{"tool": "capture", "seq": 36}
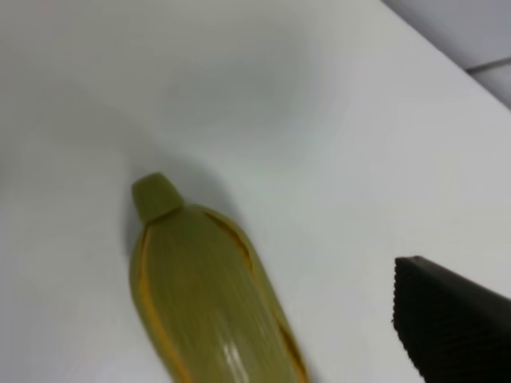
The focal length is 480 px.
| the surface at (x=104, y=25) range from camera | 19.4 centimeters |
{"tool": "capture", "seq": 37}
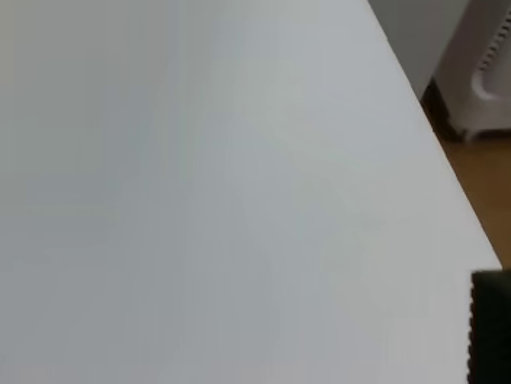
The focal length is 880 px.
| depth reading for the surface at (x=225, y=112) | 43.9 centimeters |
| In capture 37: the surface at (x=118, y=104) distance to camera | 43.2 centimeters |
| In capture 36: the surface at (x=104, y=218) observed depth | 19.6 centimeters |
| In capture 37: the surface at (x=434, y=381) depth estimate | 35.9 centimeters |
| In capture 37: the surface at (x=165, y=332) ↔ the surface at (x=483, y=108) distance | 112.5 centimeters |
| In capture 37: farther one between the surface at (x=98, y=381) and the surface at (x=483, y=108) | The surface at (x=483, y=108) |
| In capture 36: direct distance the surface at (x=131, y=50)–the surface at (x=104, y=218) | 6.9 centimeters |
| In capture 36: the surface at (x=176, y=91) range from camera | 20.1 centimeters |
